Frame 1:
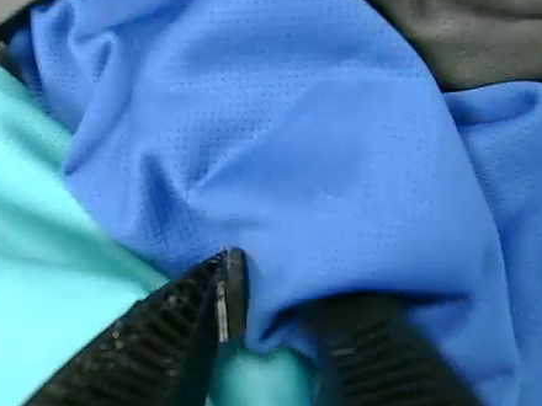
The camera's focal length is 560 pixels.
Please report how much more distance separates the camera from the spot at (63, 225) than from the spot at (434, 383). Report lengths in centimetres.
Roughly 6 centimetres
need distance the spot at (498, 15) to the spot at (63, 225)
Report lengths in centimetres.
Roughly 12 centimetres
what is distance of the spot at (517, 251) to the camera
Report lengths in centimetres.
Roughly 15 centimetres
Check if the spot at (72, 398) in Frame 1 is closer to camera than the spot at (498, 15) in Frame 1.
Yes
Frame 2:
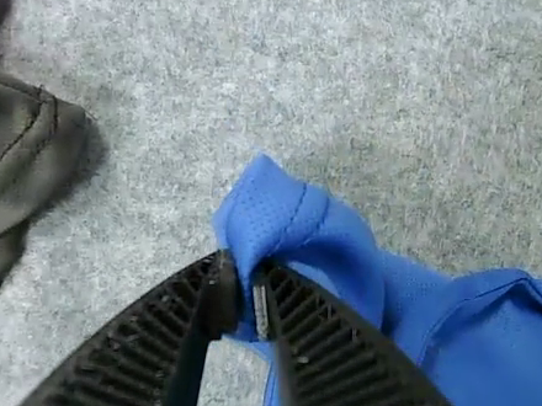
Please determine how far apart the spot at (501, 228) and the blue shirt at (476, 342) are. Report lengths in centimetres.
Roughly 4 centimetres
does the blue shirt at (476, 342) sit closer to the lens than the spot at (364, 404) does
No
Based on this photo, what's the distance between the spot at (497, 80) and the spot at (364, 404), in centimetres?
Roughly 14 centimetres
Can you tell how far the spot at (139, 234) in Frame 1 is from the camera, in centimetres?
Roughly 14 centimetres
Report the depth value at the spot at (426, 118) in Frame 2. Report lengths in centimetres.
Roughly 19 centimetres
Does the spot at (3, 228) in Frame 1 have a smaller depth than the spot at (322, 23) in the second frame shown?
Yes
